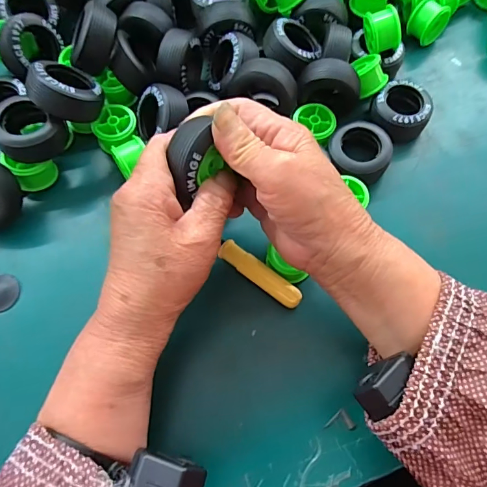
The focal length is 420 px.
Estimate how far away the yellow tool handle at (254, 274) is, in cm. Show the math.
Endpoints: (221, 246), (299, 303)
Actual size ≈ 6.9 cm
Size in the image = √((299 - 221)² + (303 - 246)²) = 97 px
Depth = focal length · actual size / size in the image = 420 · 6.9 / 97 = 29.9 cm
